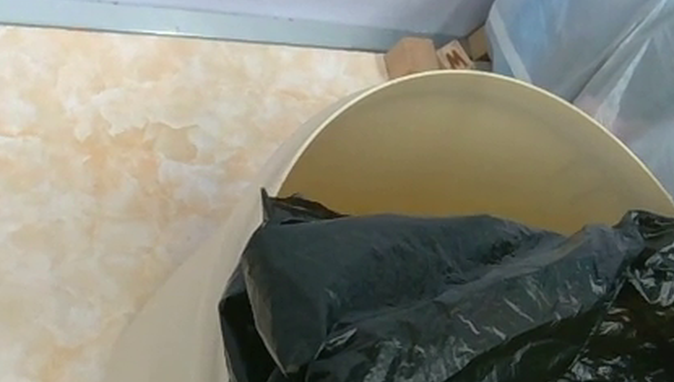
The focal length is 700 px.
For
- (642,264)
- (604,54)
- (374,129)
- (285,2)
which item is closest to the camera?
(642,264)

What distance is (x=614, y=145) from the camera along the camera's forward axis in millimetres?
286

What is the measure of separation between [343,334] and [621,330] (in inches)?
3.30

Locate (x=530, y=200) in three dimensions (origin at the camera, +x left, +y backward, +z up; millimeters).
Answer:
(-85, -313, -5)

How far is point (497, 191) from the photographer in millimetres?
312

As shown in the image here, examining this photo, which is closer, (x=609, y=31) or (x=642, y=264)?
(x=642, y=264)

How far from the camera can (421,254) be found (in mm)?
132

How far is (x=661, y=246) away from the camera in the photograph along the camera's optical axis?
17.2cm

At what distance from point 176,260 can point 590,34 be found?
0.324m

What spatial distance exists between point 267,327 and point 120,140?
36.7cm

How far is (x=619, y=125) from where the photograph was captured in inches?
18.36

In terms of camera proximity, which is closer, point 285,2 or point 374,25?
point 285,2

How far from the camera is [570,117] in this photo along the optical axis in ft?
0.931

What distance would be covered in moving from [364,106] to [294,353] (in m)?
0.147

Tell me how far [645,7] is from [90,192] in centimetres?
38.0

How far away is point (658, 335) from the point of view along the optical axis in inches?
6.48

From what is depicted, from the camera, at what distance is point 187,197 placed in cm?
46.2

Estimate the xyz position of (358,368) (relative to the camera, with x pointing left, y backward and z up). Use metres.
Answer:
(-0.003, -0.104, -0.027)

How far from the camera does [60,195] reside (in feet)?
1.381

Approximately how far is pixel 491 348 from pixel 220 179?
38.0 cm

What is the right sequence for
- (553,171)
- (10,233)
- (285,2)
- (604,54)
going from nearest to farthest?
(553,171) → (10,233) → (604,54) → (285,2)

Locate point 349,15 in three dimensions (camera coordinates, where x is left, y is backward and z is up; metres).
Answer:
(-0.010, -0.592, 0.143)

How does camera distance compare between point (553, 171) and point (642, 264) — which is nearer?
point (642, 264)
